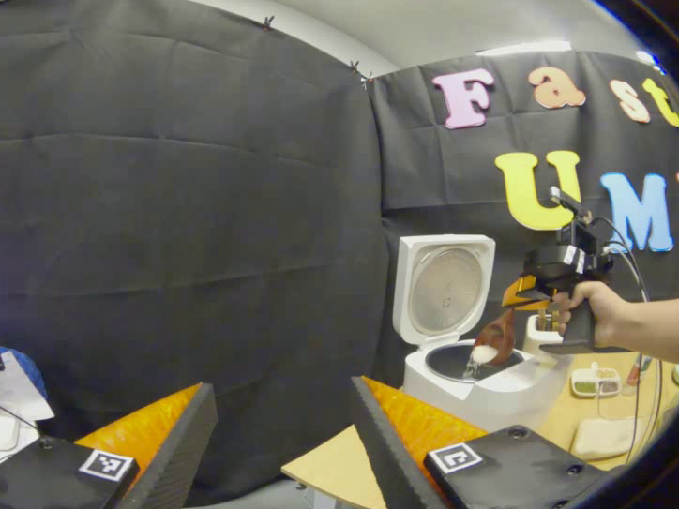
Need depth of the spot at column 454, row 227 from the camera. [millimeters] Estimated at 1131 mm.
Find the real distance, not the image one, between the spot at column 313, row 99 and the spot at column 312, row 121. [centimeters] They're about 13.2 cm apart.
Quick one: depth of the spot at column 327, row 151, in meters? Depth: 1.099 m.
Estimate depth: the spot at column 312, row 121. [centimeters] Depth: 104.4 cm.
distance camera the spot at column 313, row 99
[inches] It's roughly 41.9 in from the lens.
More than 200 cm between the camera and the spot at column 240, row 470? no
